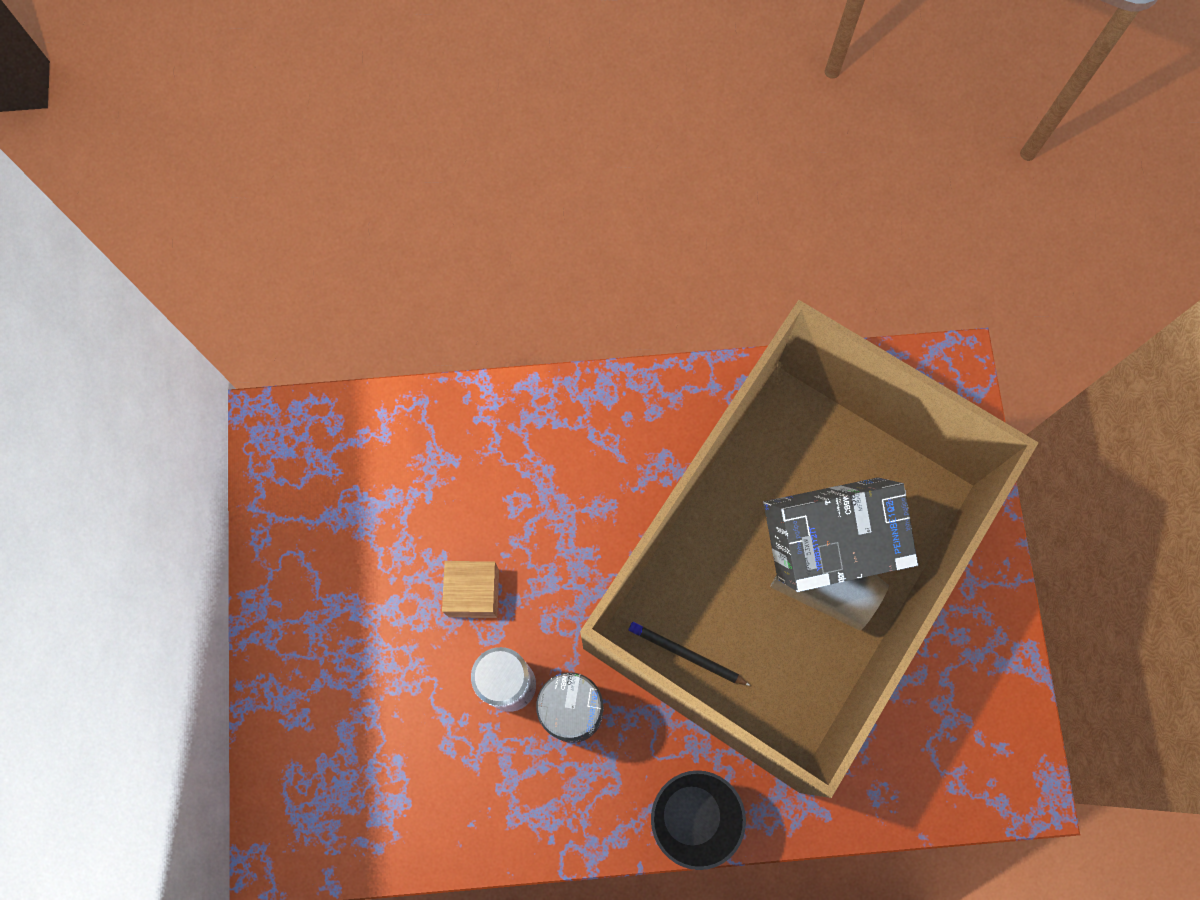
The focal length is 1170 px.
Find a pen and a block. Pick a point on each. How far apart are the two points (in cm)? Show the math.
Pen: pixel (687, 654), depth: about 119.9 cm
Block: pixel (470, 589), depth: about 117.9 cm
Gap across the image: about 23.0 cm
Depth gap = 119.9 - 117.9 = 2.0 cm
Total distance = sqrt(gap across the image^2 + depth gap^2) = sqrt(23.0^2 + 2.0^2) = 23.1 cm
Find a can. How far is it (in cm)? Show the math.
Position in the image: (503, 679)
Edge pixels: (483, 700), (523, 659)
Size in pixels = sqrt((523 - 483)^2 + (700 - 659)^2) = 57 px
True size: about 5.1 cm
Depth = focal length * true size / size in pixels = 1170 * 5.1 / 57 = 104.7 cm
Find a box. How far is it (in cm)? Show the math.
Position in the image: (840, 533)
Edge pixels: (772, 548), (909, 519)
Size in pixels = sqrt((909 - 772)^2 + (548 - 519)^2) = 140 px
True size: about 13.0 cm
Depth = focal length * true size / size in pixels = 1170 * 13.0 / 140 = 108.6 cm
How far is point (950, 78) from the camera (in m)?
2.142
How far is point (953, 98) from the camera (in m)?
2.132
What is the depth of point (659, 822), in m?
1.127
